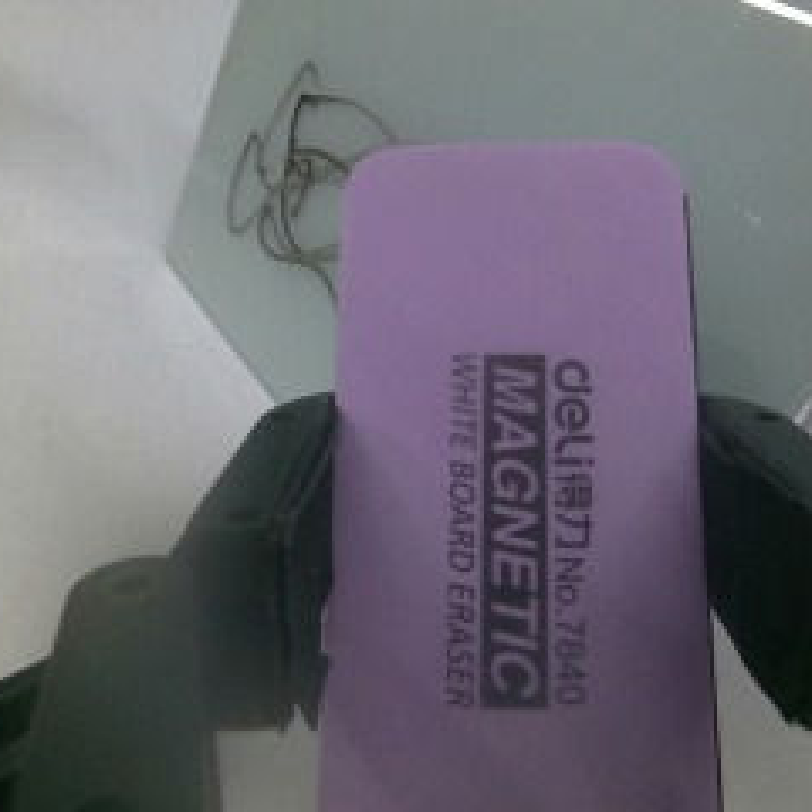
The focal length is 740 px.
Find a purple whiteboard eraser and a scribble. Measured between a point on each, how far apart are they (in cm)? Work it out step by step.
Purple whiteboard eraser: pixel (522, 681), depth ≈ 7.8 cm
Scribble: pixel (292, 164), depth ≈ 22.5 cm
Difference in the image plane ≈ 11.7 cm
Depth difference = 22.5 - 7.8 = 14.7 cm
Total distance = sqrt(difference in the image plane^2 + depth difference^2) = sqrt(11.7^2 + 14.7^2) = 18.8 cm
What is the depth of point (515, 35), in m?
0.17
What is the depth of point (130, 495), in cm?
20.5
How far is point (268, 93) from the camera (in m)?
0.23
